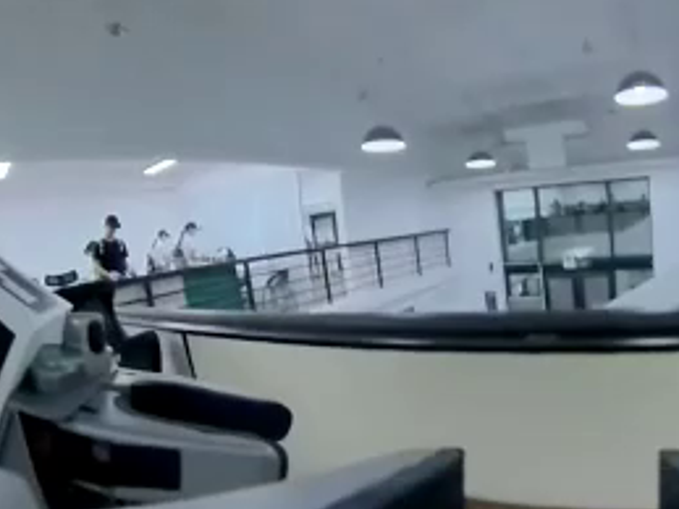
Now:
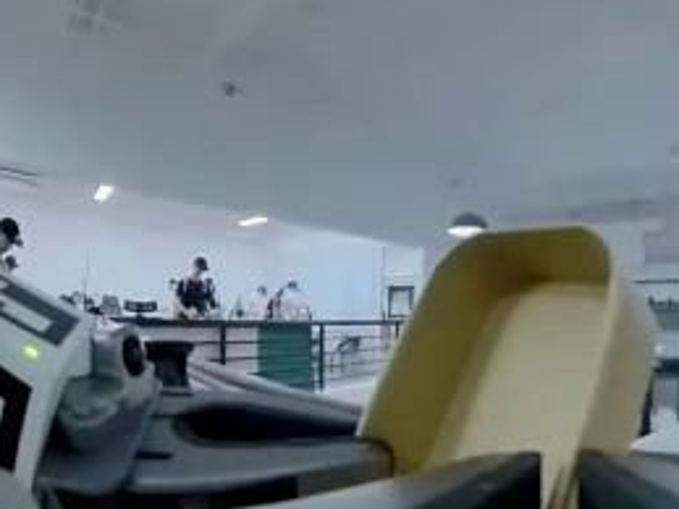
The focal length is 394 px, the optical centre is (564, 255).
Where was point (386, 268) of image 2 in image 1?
[304, 196]
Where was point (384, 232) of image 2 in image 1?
[296, 157]
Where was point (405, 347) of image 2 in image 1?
moved
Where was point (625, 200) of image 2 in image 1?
[541, 103]
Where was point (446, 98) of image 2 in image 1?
[345, 7]
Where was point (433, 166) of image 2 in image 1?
[339, 82]
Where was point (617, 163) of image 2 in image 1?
[531, 65]
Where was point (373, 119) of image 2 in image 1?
[269, 38]
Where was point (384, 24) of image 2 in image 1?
out of view
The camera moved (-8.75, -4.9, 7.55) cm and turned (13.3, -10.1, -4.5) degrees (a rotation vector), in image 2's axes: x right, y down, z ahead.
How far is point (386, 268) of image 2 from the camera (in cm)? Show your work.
In image 1: (304, 196)
Lens distortion: too large to triangulate
Estimated depth: about 655.6 cm
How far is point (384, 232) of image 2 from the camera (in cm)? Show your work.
In image 1: (296, 157)
Lens distortion: too large to triangulate
Estimated depth: about 550.7 cm
